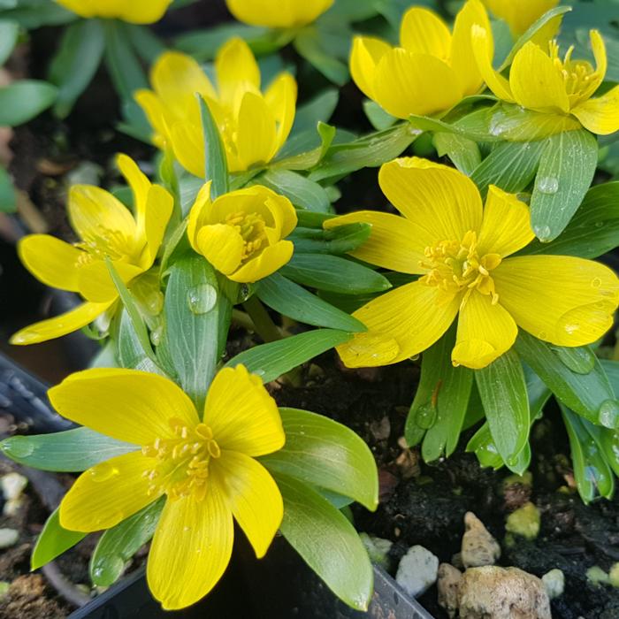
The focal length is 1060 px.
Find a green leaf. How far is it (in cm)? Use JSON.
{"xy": [195, 324], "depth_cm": 13.9}
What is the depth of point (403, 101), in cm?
15.1
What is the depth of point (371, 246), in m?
0.147
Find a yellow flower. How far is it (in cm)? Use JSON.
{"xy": [468, 274], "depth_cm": 14.2}
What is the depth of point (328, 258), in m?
0.146
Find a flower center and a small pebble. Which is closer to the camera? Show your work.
Flower center: at (181, 461), depth ≈ 13.5 cm
Small pebble: at (477, 544), depth ≈ 16.1 cm
Depths: 13.5 < 16.1
Answer: flower center
